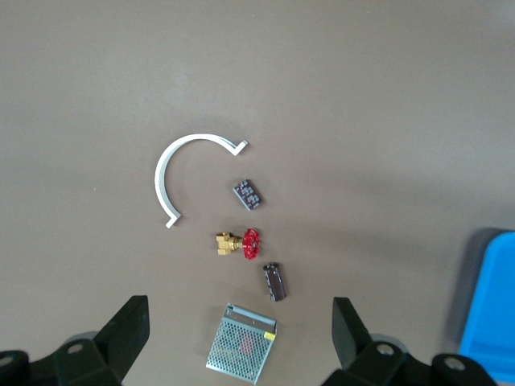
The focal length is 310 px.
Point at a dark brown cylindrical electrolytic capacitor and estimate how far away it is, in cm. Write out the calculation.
Position in the image: (272, 271)
Opposite edges: (270, 263), (280, 300)
Size in pixels = √((280 - 270)² + (300 - 263)²) = 38 px
Physical size ≈ 6.7 cm
Distance from the camera = focal length × physical size / size in pixels = 310 × 6.7 / 38 = 54.7 cm
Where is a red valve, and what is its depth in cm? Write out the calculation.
Position in the image: (251, 237)
Opposite edges: (251, 228), (251, 259)
Size in pixels = 259 - 228 = 31 px
Physical size ≈ 5.1 cm
Distance from the camera = focal length × physical size / size in pixels = 310 × 5.1 / 31 = 51.0 cm
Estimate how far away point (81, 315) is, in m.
0.611
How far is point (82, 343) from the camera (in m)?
0.107
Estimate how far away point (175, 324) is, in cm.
59.9
